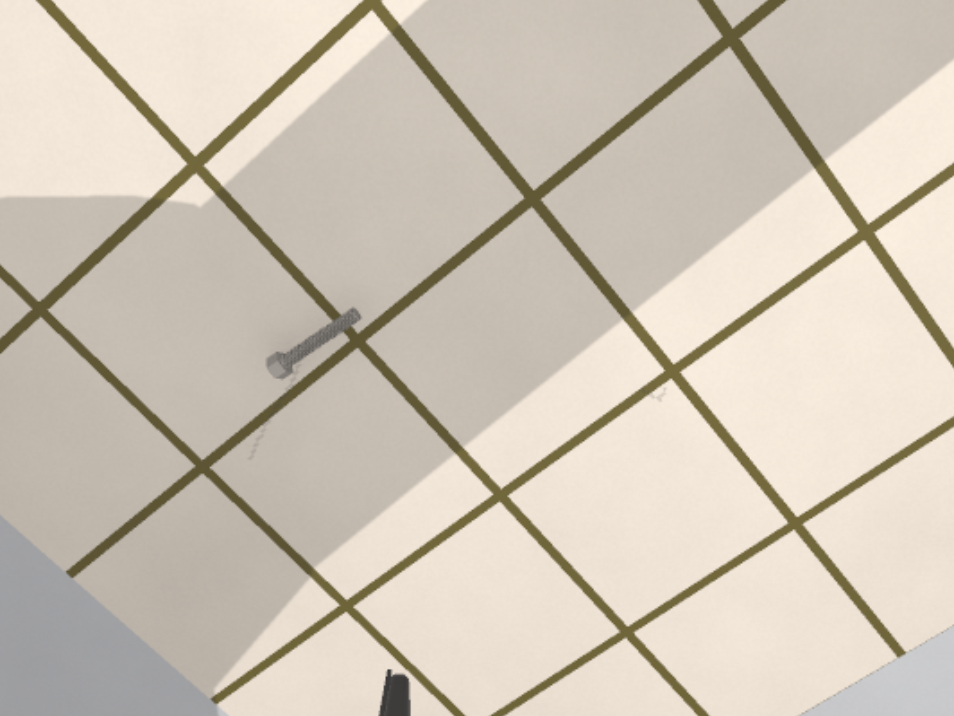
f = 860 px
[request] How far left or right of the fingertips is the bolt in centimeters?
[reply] Right 0.5 centimetres
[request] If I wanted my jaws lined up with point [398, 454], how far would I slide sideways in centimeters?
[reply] Right 2.2 centimetres
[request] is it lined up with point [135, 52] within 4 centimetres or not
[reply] No
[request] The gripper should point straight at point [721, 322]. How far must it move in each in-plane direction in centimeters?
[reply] Right 8.7 centimetres; up 2.8 centimetres
